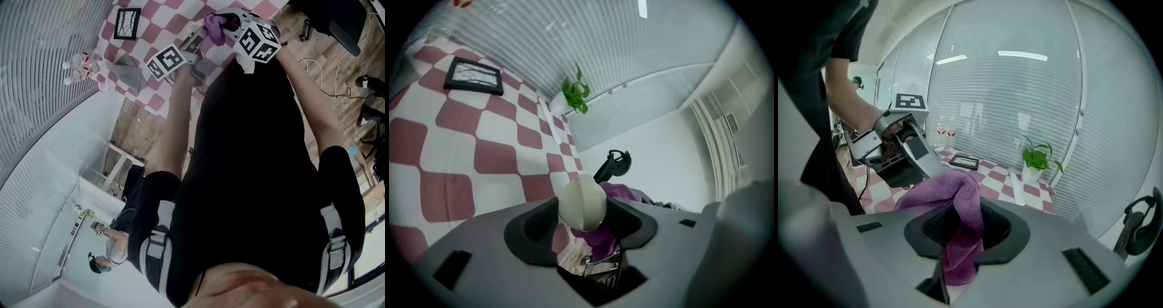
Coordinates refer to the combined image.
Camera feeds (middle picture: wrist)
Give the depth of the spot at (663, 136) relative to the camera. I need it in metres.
1.331 m.

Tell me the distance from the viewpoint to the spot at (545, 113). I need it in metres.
0.347 m.

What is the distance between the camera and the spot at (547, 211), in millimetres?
82 mm.

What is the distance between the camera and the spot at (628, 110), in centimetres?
85.2 cm.

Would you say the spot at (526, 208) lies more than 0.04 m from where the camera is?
Yes.

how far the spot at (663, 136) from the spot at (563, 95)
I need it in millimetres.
1836 mm.

